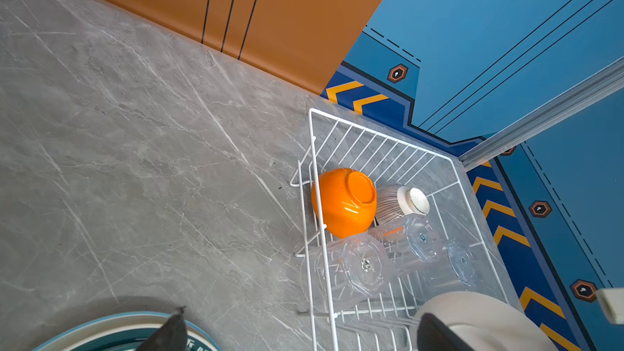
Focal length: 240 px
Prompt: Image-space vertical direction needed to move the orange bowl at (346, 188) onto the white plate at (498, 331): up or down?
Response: down

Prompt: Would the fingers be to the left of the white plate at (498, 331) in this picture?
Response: yes

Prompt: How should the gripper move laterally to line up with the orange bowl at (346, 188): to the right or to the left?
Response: right

